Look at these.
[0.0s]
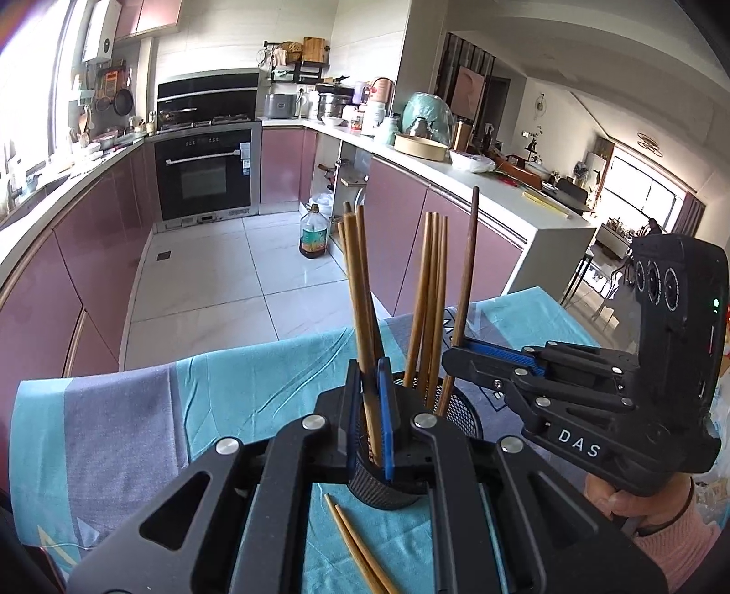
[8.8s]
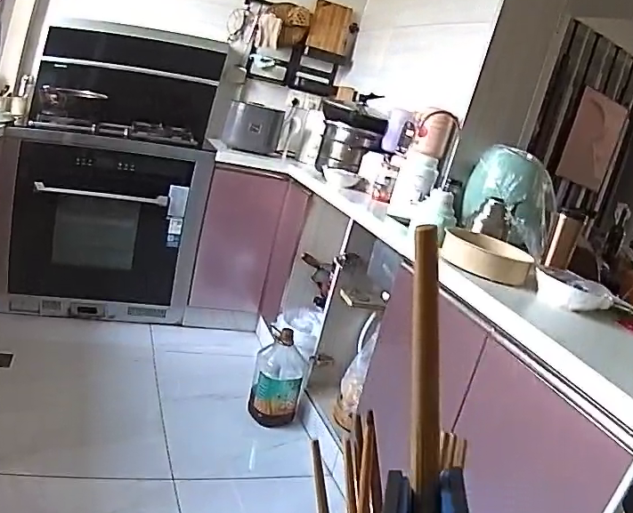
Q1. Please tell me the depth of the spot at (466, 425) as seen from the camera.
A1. approx. 1.03 m

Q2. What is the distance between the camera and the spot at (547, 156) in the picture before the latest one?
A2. approx. 3.93 m

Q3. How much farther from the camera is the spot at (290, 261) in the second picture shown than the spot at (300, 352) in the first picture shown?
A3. 1.96 m

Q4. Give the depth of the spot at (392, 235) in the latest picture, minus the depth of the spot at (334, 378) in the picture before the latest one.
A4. 1.13 m

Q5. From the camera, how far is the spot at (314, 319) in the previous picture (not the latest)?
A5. approx. 1.36 m

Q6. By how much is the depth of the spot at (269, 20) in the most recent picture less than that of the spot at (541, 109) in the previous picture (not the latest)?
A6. 0.75 m

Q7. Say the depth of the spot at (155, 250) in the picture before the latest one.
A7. approx. 1.55 m

